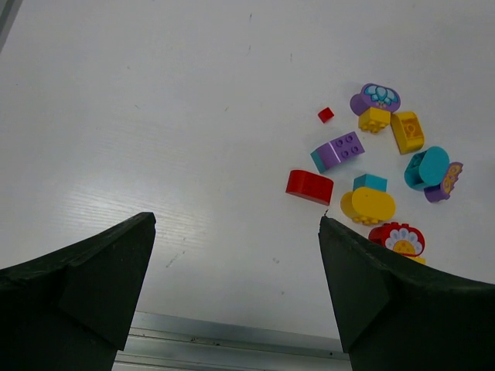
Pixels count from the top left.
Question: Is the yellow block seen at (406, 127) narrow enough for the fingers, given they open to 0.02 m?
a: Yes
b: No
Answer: b

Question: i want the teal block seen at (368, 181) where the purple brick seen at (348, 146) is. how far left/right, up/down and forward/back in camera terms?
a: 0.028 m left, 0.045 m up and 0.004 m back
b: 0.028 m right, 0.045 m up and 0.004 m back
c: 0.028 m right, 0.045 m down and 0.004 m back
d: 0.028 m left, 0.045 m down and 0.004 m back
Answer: a

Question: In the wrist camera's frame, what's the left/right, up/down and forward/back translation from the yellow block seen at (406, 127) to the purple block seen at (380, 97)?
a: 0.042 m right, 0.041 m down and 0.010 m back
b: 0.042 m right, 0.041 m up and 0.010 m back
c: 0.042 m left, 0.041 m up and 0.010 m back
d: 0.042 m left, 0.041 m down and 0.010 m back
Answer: c

